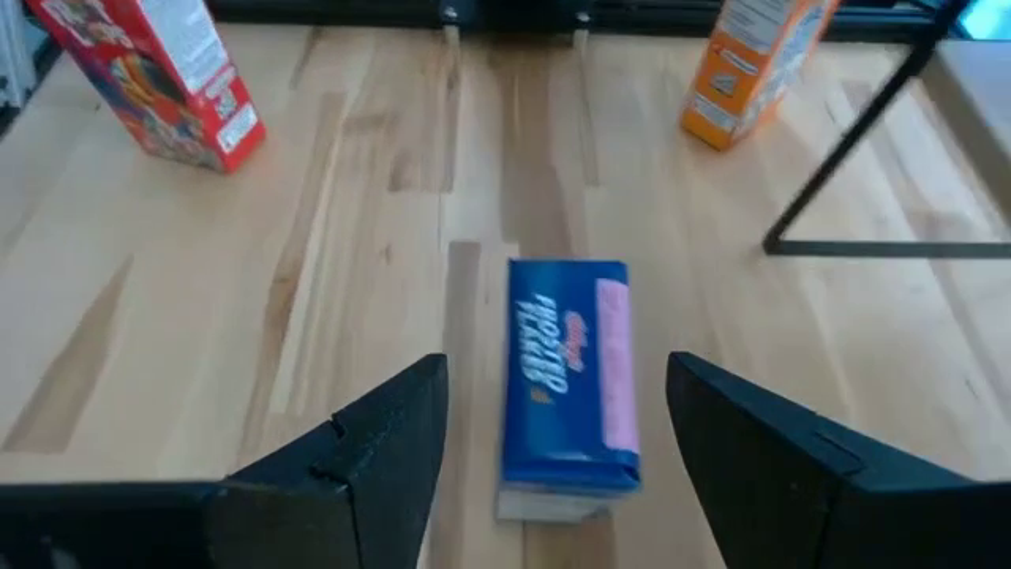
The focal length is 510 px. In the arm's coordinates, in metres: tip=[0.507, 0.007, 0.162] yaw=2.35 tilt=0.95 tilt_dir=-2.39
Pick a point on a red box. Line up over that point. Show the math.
Red box: at (146, 46)
Spot straight below the gripper: (549, 430)
Offset right in the picture ≈ -0.204 m
Offset up in the picture ≈ 0.210 m
Picture right, in the arm's axes = (cos(yaw), sin(yaw)) = (cos(2.35), sin(2.35)) = (-0.703, 0.711)
Picture up, in the arm's axes = (-sin(yaw), cos(yaw)) = (-0.711, -0.703)
Move = offset right · picture right + offset up · picture up = -0.204 · (-0.703, 0.711) + 0.210 · (-0.711, -0.703) = (-0.006, -0.293) m
New position = tip + move = (0.507, 0.007) + (-0.006, -0.293) = (0.501, -0.286) m
Length of the move = √((-0.006)² + (-0.293)²) = 0.293 m
Lined up before moving (within 0.02 m)? 0.293 ≥ 0.02, so no
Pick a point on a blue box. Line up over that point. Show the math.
Blue box: at (571, 437)
Spot straight below the gripper: (549, 430)
Offset right in the picture ≈ 0.006 m
Offset up in the picture ≈ -0.001 m
Picture right, in the arm's axes = (cos(yaw), sin(yaw)) = (cos(2.35), sin(2.35)) = (-0.703, 0.711)
Picture up, in the arm's axes = (-sin(yaw), cos(yaw)) = (-0.711, -0.703)
Move = offset right · picture right + offset up · picture up = 0.006 · (-0.703, 0.711) + (-0.001) · (-0.711, -0.703) = (-0.004, 0.005) m
New position = tip + move = (0.507, 0.007) + (-0.004, 0.005) = (0.503, 0.012) m
Length of the move = √((-0.004)² + 0.005²) = 0.006 m
Lined up before moving (within 0.02 m)? 0.006 < 0.02, so yes
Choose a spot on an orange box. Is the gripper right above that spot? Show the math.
Orange box: at (766, 32)
Spot straight below the gripper: (549, 430)
Offset right in the picture ≈ 0.138 m
Offset up in the picture ≈ 0.244 m
Picture right, in the arm's axes = (cos(yaw), sin(yaw)) = (cos(2.35), sin(2.35)) = (-0.703, 0.711)
Picture up, in the arm's axes = (-sin(yaw), cos(yaw)) = (-0.711, -0.703)
Move = offset right · picture right + offset up · picture up = 0.138 · (-0.703, 0.711) + 0.244 · (-0.711, -0.703) = (-0.270, -0.073) m
New position = tip + move = (0.507, 0.007) + (-0.270, -0.073) = (0.237, -0.066) m
Length of the move = √((-0.270)² + (-0.073)²) = 0.280 m
Lined up (within 0.02 m)? 0.280 ≥ 0.02, so no
